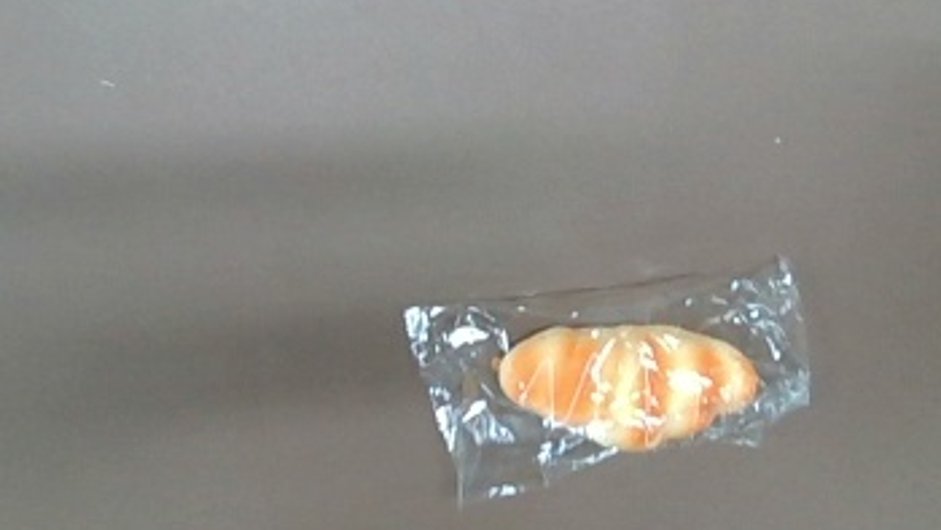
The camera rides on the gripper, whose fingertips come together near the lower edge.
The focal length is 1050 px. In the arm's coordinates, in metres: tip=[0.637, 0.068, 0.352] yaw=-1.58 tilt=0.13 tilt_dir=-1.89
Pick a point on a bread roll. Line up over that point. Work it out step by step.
Bread roll: at (635, 386)
Spot straight below the gripper: (316, 150)
Error right in the image ≈ 0.154 m
Error up in the image ≈ -0.119 m
Image right, in the arm's axes = (cos(yaw), sin(yaw)) = (cos(-1.58), sin(-1.58)) = (-0.009, -1.000)
Image up, in the arm's axes = (-sin(yaw), cos(yaw)) = (1.000, -0.009)
Move = error right · image right + error up · image up = 0.154 · (-0.009, -1.000) + (-0.119) · (1.000, -0.009) = (-0.120, -0.153) m
Target = tip + move = (0.637, 0.068) + (-0.120, -0.153) = (0.517, -0.085) m
Length of the move = √((-0.120)² + (-0.153)²) = 0.194 m
Lined up to begin with (within 0.02 m)? 0.194 ≥ 0.02, so no
